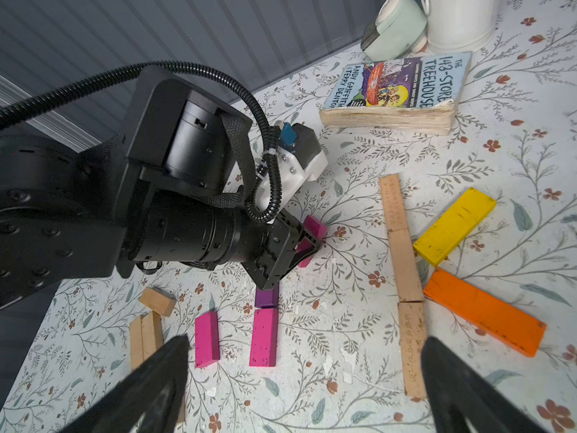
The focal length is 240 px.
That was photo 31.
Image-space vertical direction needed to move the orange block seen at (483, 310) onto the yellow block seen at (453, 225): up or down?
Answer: Up.
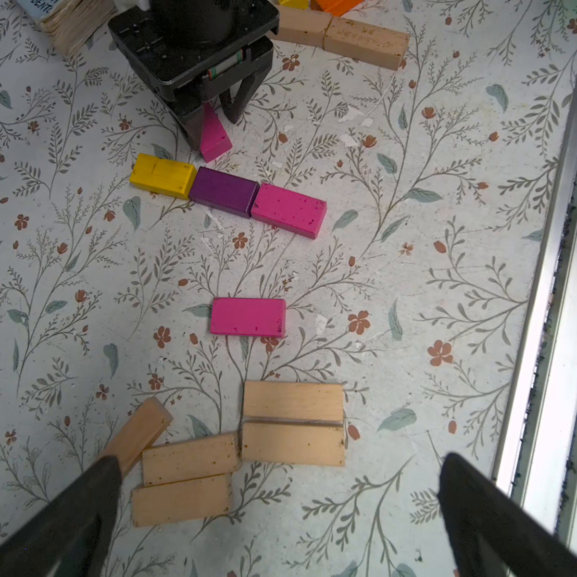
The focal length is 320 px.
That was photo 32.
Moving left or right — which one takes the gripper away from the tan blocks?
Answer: Left.
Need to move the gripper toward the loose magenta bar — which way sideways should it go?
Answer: Left.
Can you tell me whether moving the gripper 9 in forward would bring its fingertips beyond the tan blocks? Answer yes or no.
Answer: Yes.
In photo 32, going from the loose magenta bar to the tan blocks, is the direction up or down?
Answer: Down.
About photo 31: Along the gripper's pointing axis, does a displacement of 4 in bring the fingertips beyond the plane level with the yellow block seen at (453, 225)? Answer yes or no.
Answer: No.
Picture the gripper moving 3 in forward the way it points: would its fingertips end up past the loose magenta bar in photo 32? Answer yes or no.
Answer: No.
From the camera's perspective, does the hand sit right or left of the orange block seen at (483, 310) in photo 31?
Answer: Left.
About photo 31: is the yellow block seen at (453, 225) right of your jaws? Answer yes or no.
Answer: Yes.
